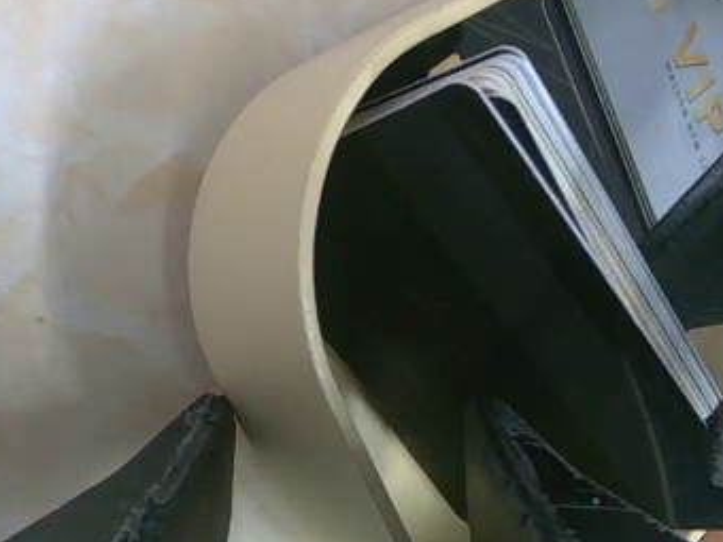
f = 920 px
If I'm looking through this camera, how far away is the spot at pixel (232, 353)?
133 mm
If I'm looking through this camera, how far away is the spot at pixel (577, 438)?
148 mm
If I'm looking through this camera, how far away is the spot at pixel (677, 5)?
211 mm
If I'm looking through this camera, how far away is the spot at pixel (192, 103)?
154 mm
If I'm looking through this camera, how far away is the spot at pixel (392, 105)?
136 mm
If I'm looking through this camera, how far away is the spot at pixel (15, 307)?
137 mm
